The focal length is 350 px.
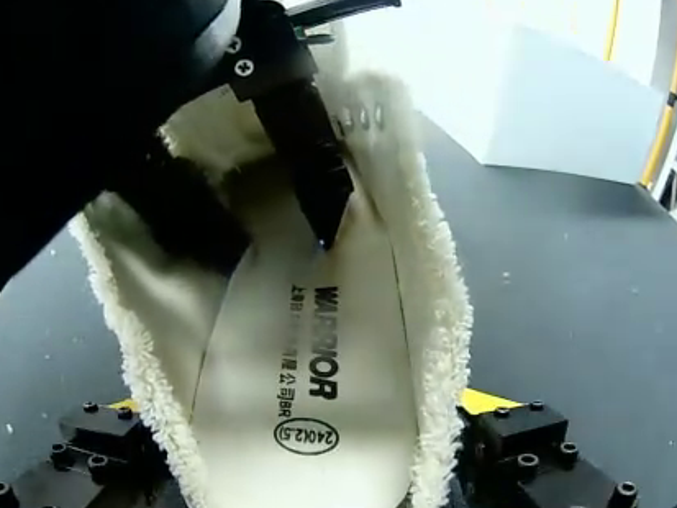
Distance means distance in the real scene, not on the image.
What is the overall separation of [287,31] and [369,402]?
0.11m

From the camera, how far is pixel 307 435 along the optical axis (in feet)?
0.29

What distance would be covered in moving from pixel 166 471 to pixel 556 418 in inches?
4.01

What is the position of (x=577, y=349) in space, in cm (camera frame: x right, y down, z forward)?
(12.2, 4.7, 14.0)

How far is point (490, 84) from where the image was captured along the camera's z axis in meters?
0.26

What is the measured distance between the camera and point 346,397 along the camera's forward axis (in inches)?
3.85

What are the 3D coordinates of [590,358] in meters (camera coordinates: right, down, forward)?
(0.130, 0.051, 0.136)

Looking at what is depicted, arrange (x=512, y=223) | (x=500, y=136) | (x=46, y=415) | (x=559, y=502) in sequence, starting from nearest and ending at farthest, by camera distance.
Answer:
1. (x=559, y=502)
2. (x=46, y=415)
3. (x=512, y=223)
4. (x=500, y=136)

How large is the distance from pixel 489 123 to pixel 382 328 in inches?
9.75

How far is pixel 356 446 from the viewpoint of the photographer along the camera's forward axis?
0.09m

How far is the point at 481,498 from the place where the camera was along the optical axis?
0.07 metres

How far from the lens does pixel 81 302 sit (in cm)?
14.2

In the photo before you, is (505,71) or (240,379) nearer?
(240,379)

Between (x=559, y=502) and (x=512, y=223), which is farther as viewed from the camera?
(x=512, y=223)

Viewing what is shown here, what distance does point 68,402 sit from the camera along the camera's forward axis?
0.10 m

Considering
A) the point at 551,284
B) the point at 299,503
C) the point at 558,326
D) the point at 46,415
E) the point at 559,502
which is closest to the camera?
the point at 559,502

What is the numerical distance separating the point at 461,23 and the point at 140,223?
341 millimetres

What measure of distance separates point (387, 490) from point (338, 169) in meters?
0.11

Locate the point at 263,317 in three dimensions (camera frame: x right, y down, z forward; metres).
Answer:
(-0.026, 0.022, 0.118)

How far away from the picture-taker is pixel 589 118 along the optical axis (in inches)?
10.78

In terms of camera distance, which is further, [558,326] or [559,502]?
[558,326]

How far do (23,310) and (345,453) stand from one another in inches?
7.29

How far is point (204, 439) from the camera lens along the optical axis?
8.2 centimetres
